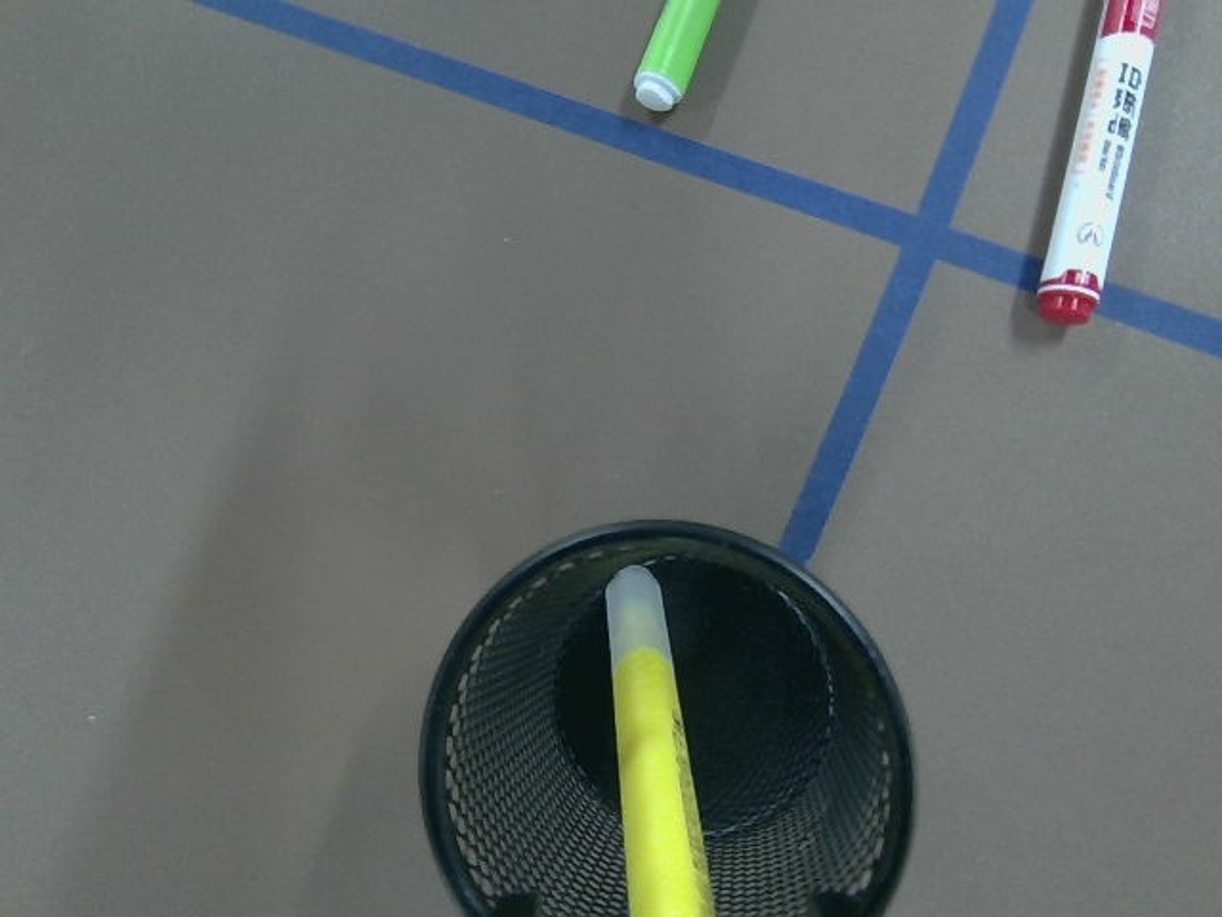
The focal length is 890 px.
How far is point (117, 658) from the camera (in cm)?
28.2
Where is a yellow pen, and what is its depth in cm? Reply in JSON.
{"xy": [663, 841], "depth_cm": 15.8}
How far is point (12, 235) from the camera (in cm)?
30.3
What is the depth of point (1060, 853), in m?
0.236
